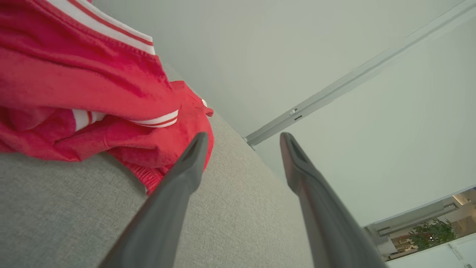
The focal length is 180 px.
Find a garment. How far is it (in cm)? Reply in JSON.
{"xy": [91, 101], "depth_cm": 12.9}
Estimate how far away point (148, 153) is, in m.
0.172
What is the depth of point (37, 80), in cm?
11.0
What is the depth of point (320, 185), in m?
0.072
